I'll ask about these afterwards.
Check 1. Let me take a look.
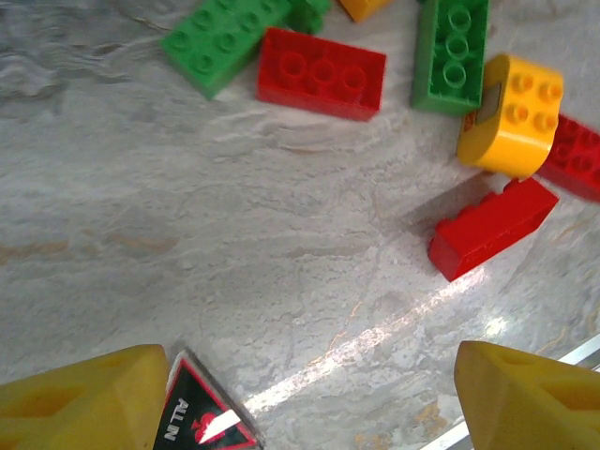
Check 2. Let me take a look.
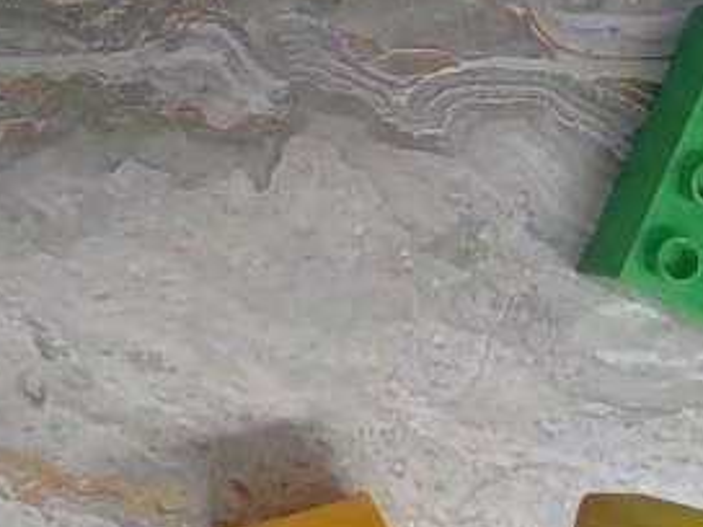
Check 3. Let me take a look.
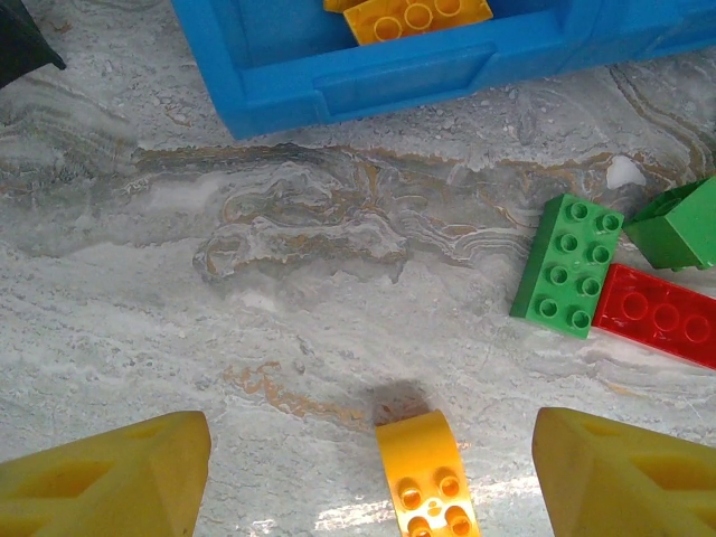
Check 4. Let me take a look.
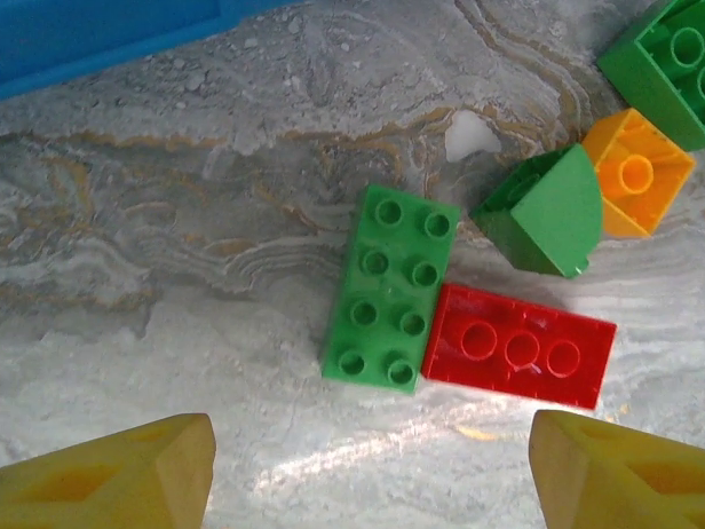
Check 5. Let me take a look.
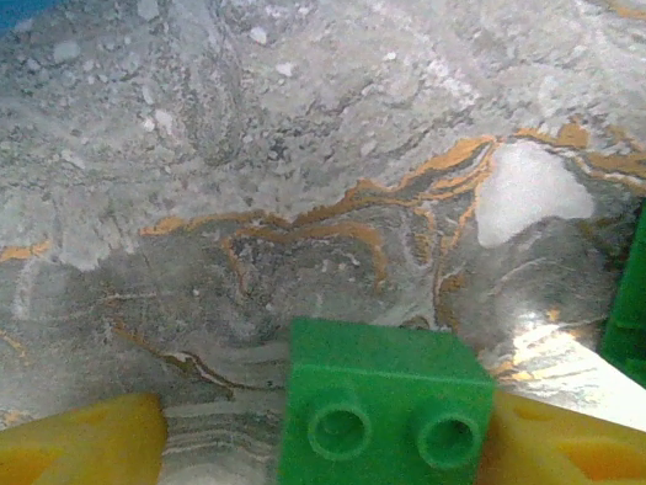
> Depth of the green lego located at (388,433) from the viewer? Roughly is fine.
73 mm
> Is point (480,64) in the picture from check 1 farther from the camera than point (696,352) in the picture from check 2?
no
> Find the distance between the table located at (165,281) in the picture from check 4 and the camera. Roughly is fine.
152 mm
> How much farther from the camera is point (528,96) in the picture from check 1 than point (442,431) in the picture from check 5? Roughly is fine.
110 mm
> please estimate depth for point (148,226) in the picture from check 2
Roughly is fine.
207 mm
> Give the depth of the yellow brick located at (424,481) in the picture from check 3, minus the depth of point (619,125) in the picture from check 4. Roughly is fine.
29 mm
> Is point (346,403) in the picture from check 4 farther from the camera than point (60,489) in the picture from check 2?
no
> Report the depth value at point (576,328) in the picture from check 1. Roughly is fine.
226 mm
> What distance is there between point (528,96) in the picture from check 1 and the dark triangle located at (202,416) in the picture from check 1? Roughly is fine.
232 mm
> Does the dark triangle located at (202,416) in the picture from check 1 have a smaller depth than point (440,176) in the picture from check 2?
yes
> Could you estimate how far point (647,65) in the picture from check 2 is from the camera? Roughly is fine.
228 mm
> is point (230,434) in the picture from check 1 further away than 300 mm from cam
no
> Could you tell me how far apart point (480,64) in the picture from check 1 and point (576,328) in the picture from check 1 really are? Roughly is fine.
171 mm
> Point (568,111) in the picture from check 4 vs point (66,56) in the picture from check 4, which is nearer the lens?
point (66,56) in the picture from check 4
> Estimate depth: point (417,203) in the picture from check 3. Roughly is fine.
224 mm
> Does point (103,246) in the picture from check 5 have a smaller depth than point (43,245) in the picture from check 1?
yes
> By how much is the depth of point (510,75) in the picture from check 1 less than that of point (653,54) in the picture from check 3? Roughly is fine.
32 mm
